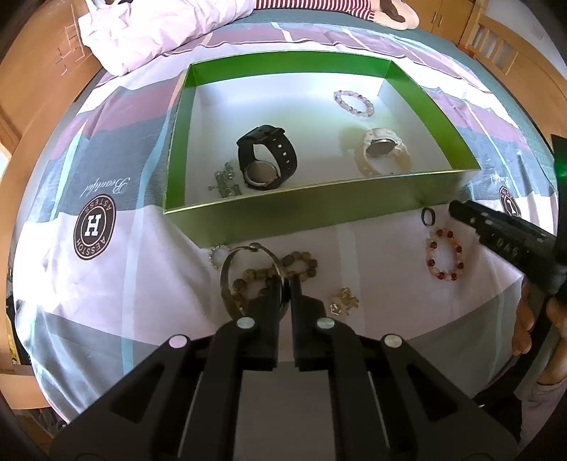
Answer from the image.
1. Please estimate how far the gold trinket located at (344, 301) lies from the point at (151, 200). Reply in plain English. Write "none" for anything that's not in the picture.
A straight line from the gold trinket located at (344, 301) to the point at (151, 200) would be 21 centimetres long.
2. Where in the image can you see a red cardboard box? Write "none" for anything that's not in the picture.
none
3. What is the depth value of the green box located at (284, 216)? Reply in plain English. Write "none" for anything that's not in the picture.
From where the picture was taken, the green box located at (284, 216) is about 15 centimetres away.
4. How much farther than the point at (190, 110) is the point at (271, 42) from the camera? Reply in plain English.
Along the depth axis, the point at (271, 42) lies beyond the point at (190, 110) by 17 centimetres.
